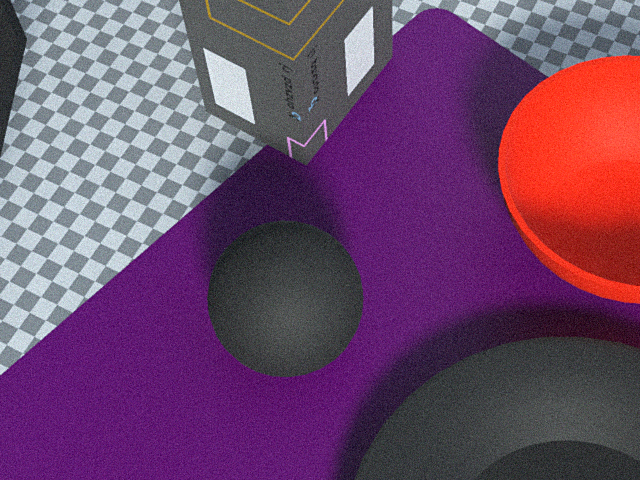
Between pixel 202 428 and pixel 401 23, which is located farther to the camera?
pixel 401 23

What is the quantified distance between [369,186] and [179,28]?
0.470 feet

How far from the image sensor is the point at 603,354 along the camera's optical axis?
489mm

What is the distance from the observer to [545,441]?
487 millimetres

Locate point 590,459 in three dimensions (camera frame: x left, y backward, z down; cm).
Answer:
(-11.3, -48.2, 9.2)

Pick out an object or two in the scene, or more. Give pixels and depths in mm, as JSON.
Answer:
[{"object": "ball", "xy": [285, 298], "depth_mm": 462}]

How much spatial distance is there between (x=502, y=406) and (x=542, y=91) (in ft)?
0.47

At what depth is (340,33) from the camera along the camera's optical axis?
1.725 ft

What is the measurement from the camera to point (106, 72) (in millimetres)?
605

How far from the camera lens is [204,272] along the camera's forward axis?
54.2cm

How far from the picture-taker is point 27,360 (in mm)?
524

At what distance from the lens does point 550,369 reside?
0.49m

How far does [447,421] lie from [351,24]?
18.6 centimetres

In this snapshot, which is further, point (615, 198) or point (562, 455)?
point (615, 198)

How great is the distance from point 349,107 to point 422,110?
3.7 centimetres

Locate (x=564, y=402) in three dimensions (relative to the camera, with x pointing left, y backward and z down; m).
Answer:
(-0.103, -0.489, 0.069)

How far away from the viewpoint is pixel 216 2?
19.56 inches
